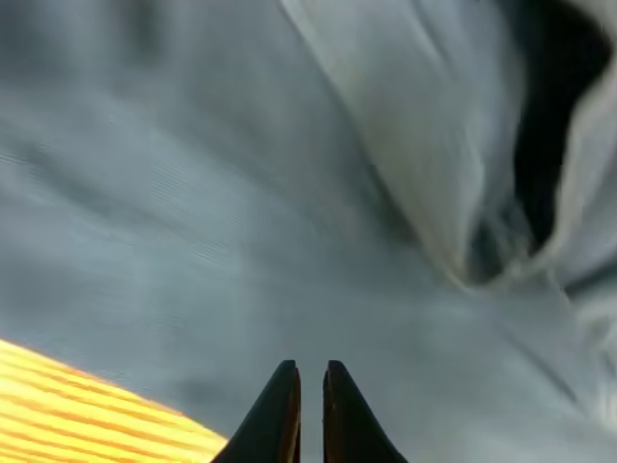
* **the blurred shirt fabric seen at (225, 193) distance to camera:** 14 cm
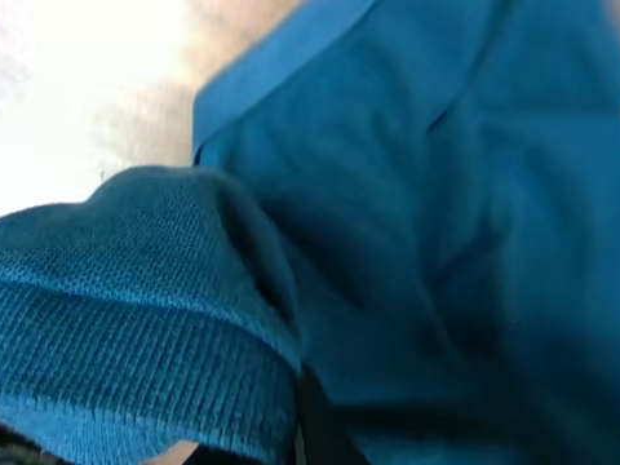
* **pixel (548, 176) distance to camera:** 35 cm
